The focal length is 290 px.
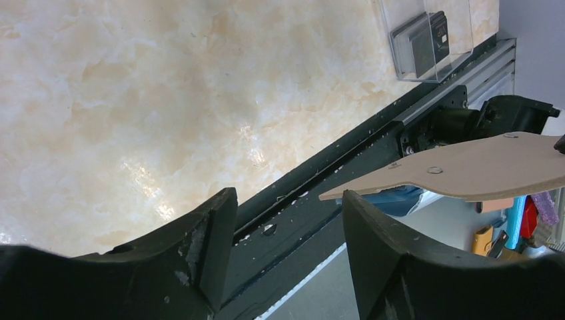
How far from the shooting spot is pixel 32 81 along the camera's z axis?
0.207 m

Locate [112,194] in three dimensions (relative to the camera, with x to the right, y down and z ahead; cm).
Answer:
(-15.4, 3.0, 25.3)

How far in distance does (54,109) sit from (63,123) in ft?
0.039

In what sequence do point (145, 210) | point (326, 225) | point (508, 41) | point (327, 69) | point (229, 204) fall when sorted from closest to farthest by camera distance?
point (229, 204)
point (145, 210)
point (327, 69)
point (326, 225)
point (508, 41)

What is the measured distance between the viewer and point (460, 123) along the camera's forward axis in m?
0.442

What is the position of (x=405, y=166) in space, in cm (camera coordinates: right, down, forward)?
(6.3, 0.3, 15.4)

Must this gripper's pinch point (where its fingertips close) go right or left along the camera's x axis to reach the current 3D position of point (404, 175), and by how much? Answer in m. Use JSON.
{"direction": "right", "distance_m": 0.058}

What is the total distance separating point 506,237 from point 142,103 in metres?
0.918

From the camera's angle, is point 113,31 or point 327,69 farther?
point 327,69

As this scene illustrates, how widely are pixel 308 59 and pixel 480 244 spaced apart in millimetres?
670

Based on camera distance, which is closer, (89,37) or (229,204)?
(229,204)

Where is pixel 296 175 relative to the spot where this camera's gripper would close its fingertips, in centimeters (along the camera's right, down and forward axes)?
(1.2, 0.0, 21.8)

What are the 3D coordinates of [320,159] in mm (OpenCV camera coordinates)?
(45, -1, 384)

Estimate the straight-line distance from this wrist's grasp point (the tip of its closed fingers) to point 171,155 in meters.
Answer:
0.168

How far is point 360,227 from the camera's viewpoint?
10.8cm

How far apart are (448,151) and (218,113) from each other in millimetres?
211

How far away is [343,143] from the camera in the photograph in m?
0.402

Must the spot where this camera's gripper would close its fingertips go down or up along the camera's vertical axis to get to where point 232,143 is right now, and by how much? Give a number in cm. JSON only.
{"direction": "up", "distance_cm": 3.7}

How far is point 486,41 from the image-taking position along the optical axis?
0.560 meters

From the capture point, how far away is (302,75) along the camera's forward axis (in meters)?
0.335

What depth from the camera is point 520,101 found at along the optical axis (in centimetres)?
37.7

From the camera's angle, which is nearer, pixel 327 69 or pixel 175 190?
pixel 175 190

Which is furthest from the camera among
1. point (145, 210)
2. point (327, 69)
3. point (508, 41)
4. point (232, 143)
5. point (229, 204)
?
point (508, 41)

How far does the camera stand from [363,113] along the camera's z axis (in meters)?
0.405

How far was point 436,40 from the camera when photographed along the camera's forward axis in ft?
1.334

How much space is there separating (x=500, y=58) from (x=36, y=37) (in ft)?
2.431

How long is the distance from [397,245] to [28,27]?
0.270 meters
